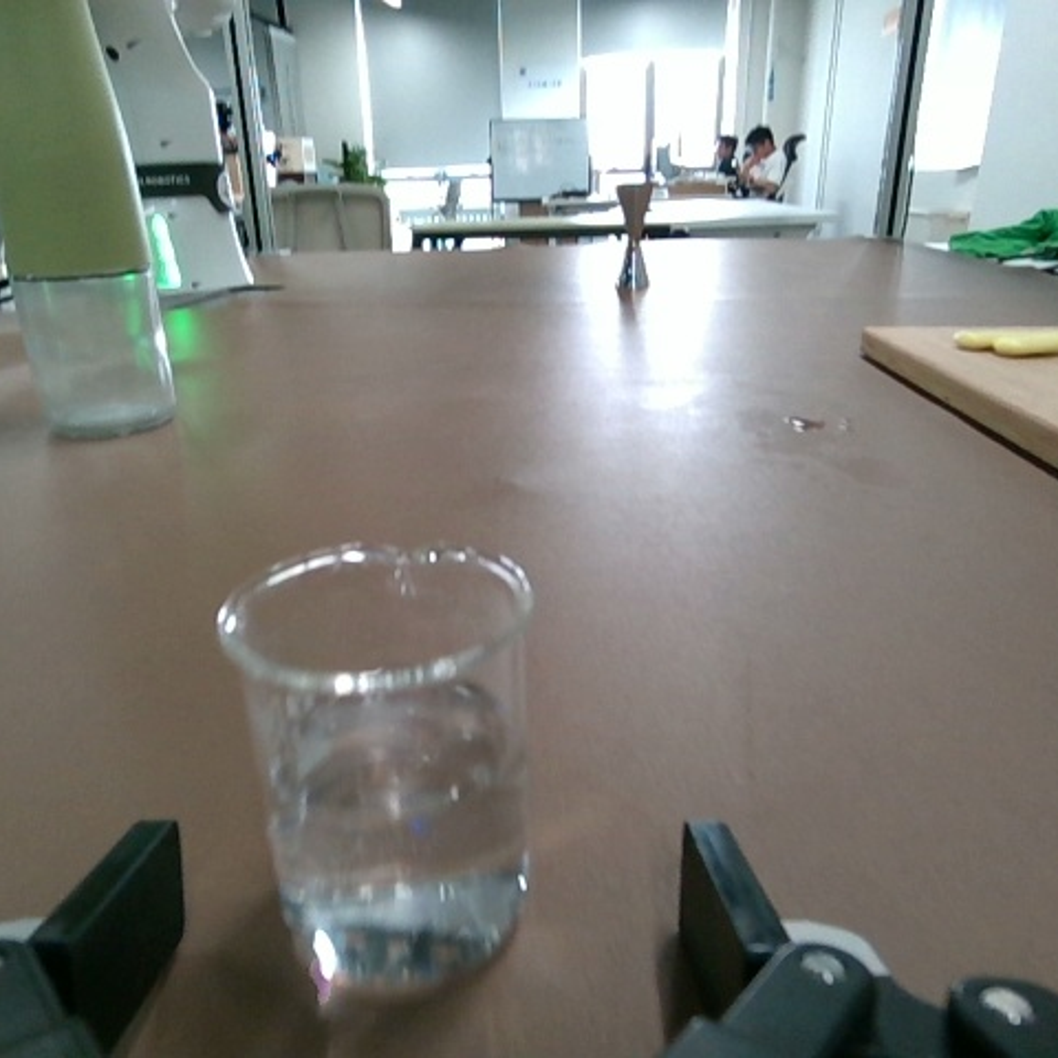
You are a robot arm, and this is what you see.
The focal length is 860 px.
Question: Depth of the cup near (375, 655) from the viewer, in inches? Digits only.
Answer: 6.5

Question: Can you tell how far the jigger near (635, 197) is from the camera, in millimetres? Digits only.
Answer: 880

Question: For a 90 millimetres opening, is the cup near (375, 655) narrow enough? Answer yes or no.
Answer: yes

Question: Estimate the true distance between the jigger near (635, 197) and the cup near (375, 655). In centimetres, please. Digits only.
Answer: 82.3

